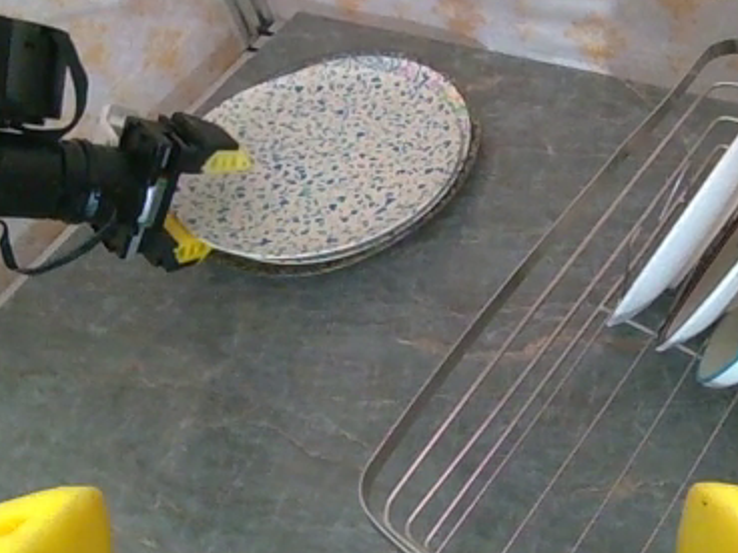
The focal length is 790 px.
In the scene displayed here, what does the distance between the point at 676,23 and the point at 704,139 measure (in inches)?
3.76

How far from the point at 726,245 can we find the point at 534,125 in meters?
0.237

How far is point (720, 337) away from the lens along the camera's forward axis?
0.457m

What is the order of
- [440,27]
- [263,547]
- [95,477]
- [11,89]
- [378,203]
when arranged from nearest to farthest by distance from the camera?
[11,89]
[263,547]
[95,477]
[378,203]
[440,27]

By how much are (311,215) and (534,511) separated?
0.291 metres

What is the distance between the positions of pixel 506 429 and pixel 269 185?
0.299 m

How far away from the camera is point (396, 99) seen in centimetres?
69.9

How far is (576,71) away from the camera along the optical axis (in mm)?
698

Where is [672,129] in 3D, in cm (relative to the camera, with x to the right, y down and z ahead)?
(24.8, -12.0, 62.5)

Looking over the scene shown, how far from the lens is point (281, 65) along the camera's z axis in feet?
2.704

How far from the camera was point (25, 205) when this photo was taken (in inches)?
19.52

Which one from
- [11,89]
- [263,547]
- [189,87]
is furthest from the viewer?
[189,87]

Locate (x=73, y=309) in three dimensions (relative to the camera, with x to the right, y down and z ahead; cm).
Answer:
(-25.6, 2.8, 68.8)

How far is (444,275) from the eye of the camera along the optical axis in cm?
60.1

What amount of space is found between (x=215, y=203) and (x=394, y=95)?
18.7 cm

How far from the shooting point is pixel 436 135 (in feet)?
2.154

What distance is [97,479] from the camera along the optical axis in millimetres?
577

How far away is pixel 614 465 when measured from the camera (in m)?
0.480

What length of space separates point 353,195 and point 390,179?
32 millimetres

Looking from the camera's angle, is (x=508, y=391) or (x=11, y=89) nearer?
(x=11, y=89)

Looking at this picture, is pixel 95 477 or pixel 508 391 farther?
pixel 95 477

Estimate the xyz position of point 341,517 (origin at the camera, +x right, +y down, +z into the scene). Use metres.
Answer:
(-0.017, 0.153, 0.509)

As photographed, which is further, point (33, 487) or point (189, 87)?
point (189, 87)
